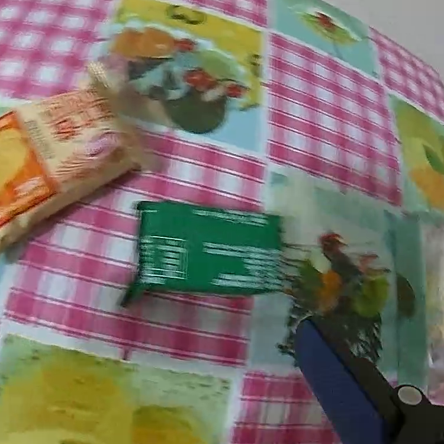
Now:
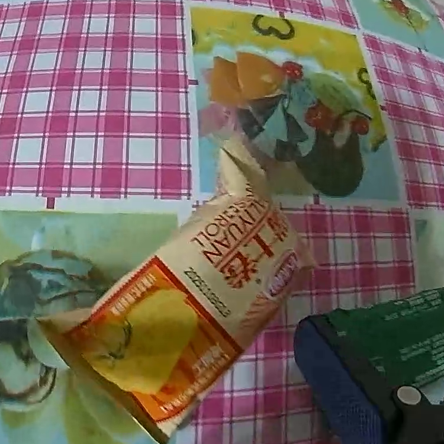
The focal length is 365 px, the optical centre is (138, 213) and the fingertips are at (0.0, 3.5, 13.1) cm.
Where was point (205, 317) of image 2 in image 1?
[33, 155]
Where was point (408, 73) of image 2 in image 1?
[309, 68]
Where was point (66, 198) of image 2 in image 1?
out of view
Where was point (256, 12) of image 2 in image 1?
[175, 3]
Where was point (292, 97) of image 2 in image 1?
[177, 60]
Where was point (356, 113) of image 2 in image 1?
[234, 82]
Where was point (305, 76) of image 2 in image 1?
[196, 50]
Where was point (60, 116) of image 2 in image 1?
[3, 47]
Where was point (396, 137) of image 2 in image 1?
[272, 107]
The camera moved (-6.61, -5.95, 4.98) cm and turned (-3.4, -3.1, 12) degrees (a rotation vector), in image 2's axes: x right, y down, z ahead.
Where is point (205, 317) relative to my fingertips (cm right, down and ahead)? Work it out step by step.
Match in image 1: (33, 155)
Lens distortion: small
With the camera's turn undone = (33, 155) rotated by (3.4, 3.1, -12) degrees = (41, 155)
Parallax in x = 41 - 205 = -164 px
Pixels from centre = 41 - 138 = -97 px
Depth = (focal length * move right - pixels from centre * move ahead) / parallax = (365 * (-6.61) - (-97) * 4.98) / (-164) = (-2412.65 - (-483.06)) / (-164) = -1929.59 / (-164) = 11.8 cm
Right of the camera = (x - centre x) * depth / focal length = (205 - 138) * 11.8 / 365 = 2.2 cm
Down from the camera = (y - centre y) * depth / focal length = (317 - 213) * 11.8 / 365 = 3.4 cm
From the fingertips = (right, down, depth) - fingertips = (2.2, 3.4, 11.8) - (0.0, 3.5, 13.1) = (2.2, -0.1, -1.3) cm
Would the fingertips close on that exact spot? maybe
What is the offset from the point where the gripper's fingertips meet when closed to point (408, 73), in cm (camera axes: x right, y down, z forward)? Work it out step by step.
Match in image 1: (309, 68)
Lens distortion: too large to triangulate
Estimated depth: about 18.4 cm
Right of the camera: about 18.4 cm
Down from the camera: about -9.6 cm
From the fingertips = (right, down, depth) - fingertips = (18.4, -9.6, 18.4) - (0.0, 3.5, 13.1) = (18.4, -13.1, 5.3) cm
Would the fingertips close on that exact spot? no
